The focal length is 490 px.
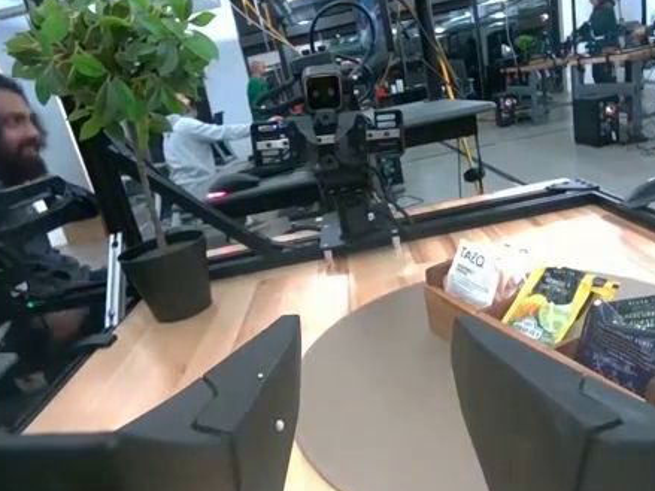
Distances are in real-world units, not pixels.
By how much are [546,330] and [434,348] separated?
119 millimetres

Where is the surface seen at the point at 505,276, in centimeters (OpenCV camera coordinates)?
(15.2, 2.7, 41.0)

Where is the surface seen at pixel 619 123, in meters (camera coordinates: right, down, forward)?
(2.790, -1.166, 4.550)

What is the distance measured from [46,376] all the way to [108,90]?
1.209 feet

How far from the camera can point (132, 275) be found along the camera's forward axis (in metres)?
0.633

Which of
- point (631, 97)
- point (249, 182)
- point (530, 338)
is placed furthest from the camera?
point (631, 97)

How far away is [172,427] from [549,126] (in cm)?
623.4

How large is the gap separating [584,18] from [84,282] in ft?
17.480

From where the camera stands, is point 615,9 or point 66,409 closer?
point 66,409

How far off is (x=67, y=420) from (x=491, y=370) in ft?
1.664

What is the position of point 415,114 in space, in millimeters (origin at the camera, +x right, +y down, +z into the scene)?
(220, -326, 1207)

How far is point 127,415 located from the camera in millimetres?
461

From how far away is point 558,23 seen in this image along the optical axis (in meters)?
4.768

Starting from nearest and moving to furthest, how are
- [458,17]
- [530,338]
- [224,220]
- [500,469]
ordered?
[500,469] < [530,338] < [224,220] < [458,17]

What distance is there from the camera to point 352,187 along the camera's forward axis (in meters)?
0.741

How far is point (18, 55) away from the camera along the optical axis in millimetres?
542

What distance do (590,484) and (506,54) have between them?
562.1 centimetres

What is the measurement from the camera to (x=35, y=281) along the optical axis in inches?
33.10

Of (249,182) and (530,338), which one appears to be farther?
(249,182)

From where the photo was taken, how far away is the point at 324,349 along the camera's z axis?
495 millimetres

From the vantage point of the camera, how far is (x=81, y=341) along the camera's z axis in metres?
0.638

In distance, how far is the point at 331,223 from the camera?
0.837m

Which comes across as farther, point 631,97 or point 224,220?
point 631,97
